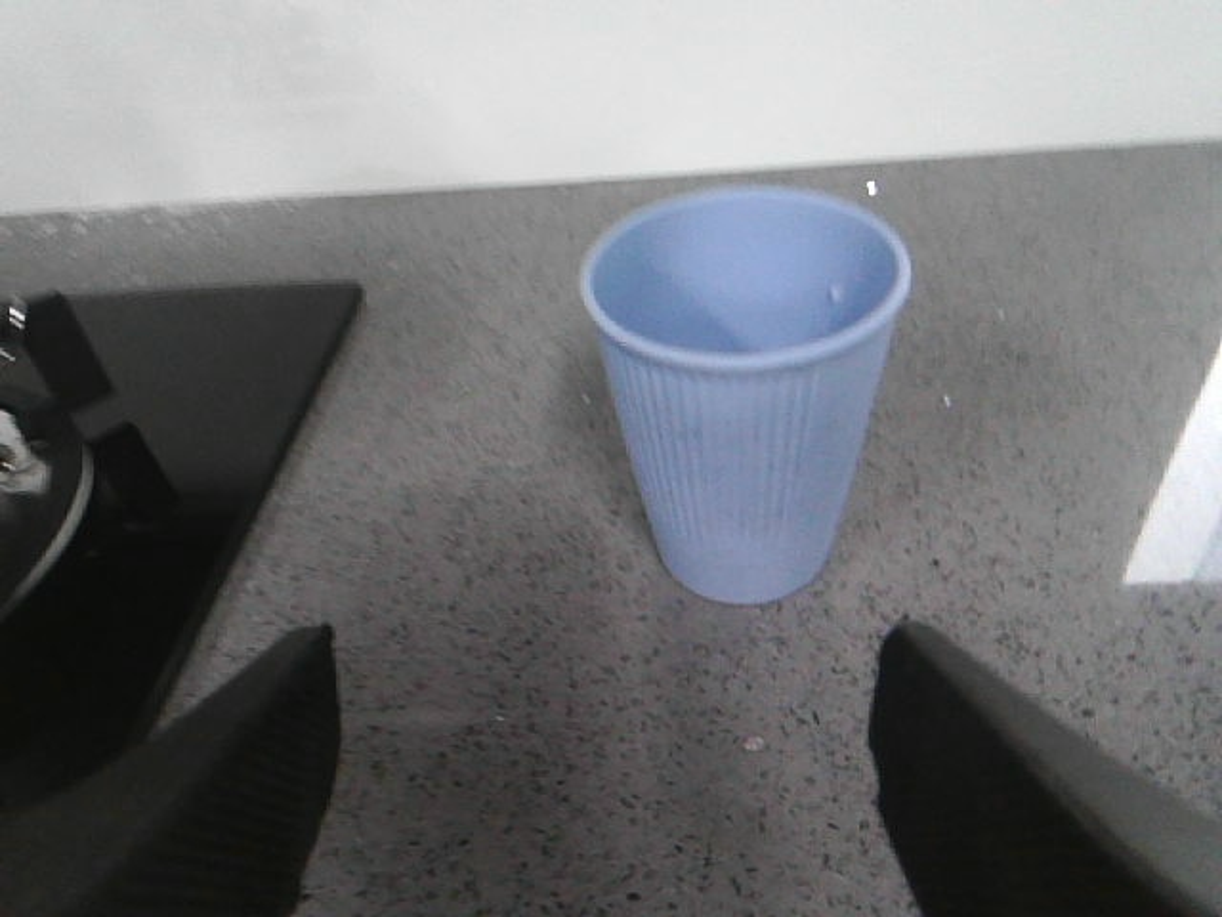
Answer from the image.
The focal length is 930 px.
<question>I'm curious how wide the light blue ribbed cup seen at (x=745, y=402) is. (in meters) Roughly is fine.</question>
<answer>My estimate is 0.07 m.</answer>
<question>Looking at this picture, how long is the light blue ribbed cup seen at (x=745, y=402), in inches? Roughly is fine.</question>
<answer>Somewhere around 5 in.</answer>
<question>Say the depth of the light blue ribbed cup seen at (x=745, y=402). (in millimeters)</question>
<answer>It's 212 mm away.</answer>
